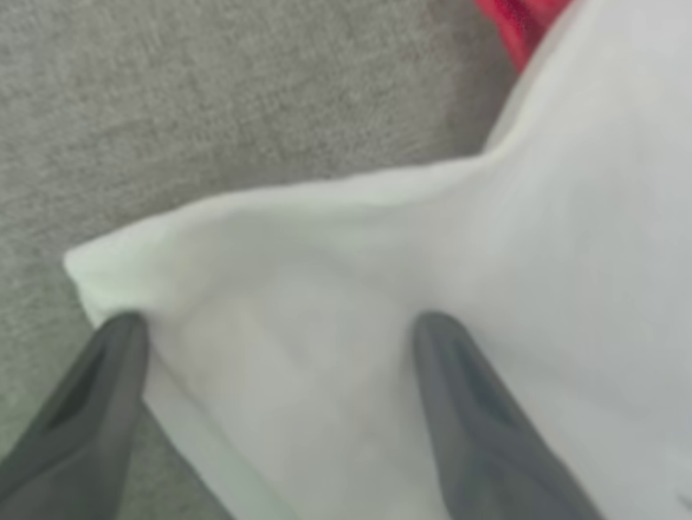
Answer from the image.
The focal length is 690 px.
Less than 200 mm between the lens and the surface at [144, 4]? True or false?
True

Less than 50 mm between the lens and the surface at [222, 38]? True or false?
False

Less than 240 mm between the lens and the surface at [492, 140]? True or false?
True

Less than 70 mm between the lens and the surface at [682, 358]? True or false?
False

